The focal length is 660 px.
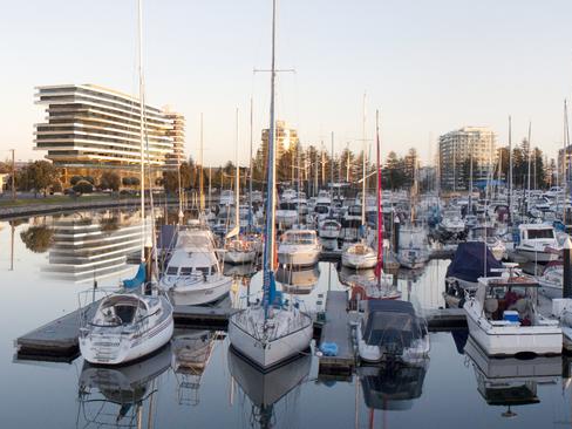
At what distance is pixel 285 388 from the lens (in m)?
17.0

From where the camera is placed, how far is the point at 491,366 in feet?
61.3

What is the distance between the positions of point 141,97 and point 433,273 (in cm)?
1883

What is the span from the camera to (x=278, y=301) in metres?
20.0

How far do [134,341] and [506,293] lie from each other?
11664 millimetres

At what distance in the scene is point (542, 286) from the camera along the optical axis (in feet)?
89.6

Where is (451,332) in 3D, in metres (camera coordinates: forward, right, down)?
(22.47, 5.74, 4.08)

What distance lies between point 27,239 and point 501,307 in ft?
143

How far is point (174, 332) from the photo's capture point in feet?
74.6

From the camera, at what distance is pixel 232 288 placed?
31242 mm

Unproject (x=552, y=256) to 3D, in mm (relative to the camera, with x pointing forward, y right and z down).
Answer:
(37668, 15609, 2439)

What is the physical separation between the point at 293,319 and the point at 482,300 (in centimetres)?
628

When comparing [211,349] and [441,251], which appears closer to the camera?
[211,349]

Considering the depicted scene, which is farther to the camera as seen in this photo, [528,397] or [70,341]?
[70,341]

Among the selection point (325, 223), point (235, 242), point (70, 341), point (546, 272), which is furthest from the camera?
point (325, 223)

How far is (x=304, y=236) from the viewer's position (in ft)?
128

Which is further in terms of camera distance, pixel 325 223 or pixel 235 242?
pixel 325 223

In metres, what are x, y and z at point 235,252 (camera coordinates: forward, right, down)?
(37.60, -2.89, 2.17)

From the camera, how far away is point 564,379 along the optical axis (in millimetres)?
17730

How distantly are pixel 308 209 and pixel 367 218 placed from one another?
1322 centimetres

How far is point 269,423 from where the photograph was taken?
49.8 feet

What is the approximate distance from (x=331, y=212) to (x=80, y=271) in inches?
1105

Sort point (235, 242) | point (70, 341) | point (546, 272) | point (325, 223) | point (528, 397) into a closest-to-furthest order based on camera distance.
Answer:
point (528, 397) < point (70, 341) < point (546, 272) < point (235, 242) < point (325, 223)
